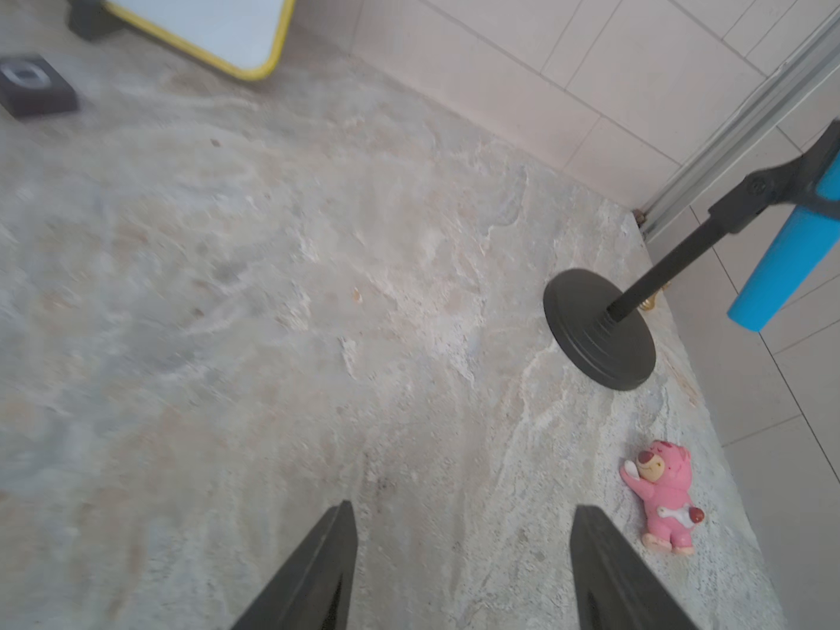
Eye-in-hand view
Operator: Is the separation between the microphone stand at (598, 328) and the tool tip below 20 inches?
Robot: yep
